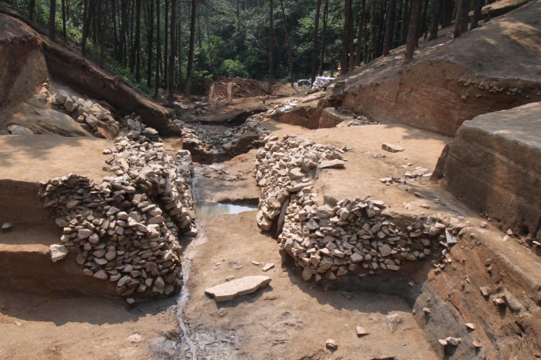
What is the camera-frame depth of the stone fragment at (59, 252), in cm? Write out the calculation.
Edges: (49, 252), (68, 252)
Real span parallel to the image plane ~ 27.9 cm
Span in pixels = 68 - 49 = 19 px
Focal length ~ 460 px
Depth = focal length * real span / span in pixels = 460 * 27.9 / 19 = 675.5 cm
